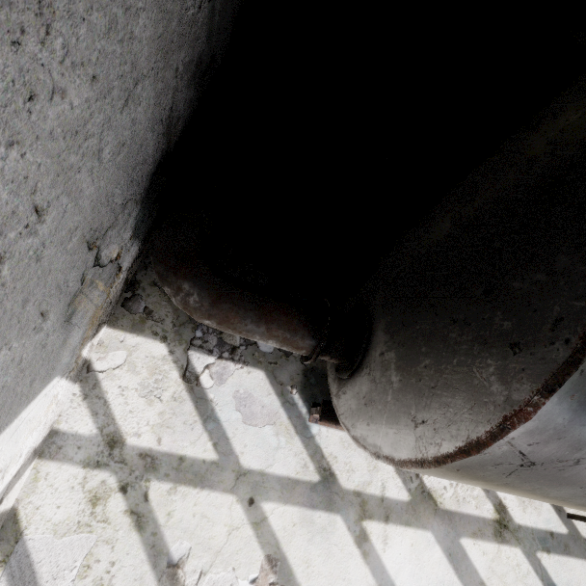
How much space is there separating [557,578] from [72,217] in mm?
7245

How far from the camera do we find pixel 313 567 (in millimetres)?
3468

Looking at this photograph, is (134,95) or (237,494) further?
(237,494)

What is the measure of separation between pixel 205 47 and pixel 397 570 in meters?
6.74

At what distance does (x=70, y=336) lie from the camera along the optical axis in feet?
9.45

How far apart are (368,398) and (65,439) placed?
122 inches

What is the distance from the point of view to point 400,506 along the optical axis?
4.01 meters

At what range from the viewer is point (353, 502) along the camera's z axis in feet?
12.6

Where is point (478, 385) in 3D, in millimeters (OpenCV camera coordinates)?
(1090, 539, 1804)

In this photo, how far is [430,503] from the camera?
13.6 feet

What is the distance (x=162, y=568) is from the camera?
307 cm

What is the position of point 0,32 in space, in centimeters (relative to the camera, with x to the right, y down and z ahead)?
(-119, -107, 126)

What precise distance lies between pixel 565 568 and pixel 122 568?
5.82 meters

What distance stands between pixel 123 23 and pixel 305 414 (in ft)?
13.6

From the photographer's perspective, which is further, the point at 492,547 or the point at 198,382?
the point at 492,547

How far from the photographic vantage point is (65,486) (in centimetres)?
308

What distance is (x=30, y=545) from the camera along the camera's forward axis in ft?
9.34

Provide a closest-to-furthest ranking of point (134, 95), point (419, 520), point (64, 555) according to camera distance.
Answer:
point (134, 95) → point (64, 555) → point (419, 520)

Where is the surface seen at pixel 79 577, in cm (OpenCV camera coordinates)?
(-193, 258, 287)

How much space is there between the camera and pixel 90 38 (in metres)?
1.77

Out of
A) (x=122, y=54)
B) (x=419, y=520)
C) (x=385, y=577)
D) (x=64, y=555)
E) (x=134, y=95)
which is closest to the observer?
(x=122, y=54)

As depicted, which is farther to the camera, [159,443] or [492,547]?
[492,547]

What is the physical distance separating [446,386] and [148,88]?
3.37m
